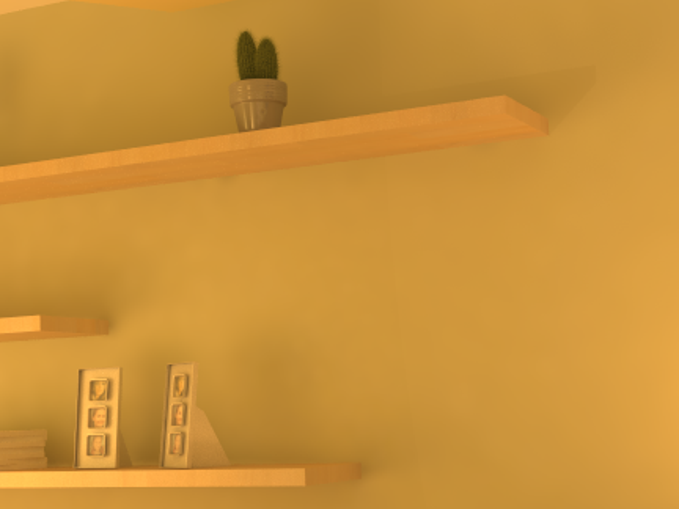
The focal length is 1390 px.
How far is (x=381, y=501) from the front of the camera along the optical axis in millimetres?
3420

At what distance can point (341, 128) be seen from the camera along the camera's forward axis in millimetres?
3219

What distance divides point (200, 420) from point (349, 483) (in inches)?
16.1

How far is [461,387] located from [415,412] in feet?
0.44

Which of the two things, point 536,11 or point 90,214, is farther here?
point 90,214

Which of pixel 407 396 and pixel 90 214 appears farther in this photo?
pixel 90 214

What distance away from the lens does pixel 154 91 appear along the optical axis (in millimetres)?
3826

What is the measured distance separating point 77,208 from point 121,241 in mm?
182

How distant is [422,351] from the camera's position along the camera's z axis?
341 centimetres

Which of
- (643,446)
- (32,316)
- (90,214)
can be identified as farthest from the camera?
(90,214)

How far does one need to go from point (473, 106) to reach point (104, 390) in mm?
1263

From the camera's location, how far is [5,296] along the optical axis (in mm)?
3996

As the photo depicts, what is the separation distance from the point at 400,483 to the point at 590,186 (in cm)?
85

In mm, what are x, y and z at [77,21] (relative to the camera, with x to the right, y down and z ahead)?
(-744, -663, 3963)

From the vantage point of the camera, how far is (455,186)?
3.41 meters

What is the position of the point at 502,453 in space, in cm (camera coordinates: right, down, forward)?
(38, 47, 329)

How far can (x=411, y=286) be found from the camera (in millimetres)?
3434

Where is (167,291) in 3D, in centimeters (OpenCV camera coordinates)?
(-47, 10, 375)

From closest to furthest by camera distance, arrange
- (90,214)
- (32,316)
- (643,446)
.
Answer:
(643,446) < (32,316) < (90,214)

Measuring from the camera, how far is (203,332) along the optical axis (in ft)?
12.1

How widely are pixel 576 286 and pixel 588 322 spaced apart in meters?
0.09

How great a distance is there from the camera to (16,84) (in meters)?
4.05
